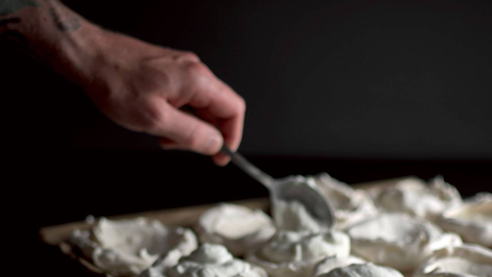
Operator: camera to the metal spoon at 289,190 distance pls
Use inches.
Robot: about 30.6 inches
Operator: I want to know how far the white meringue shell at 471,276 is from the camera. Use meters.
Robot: about 0.631 meters
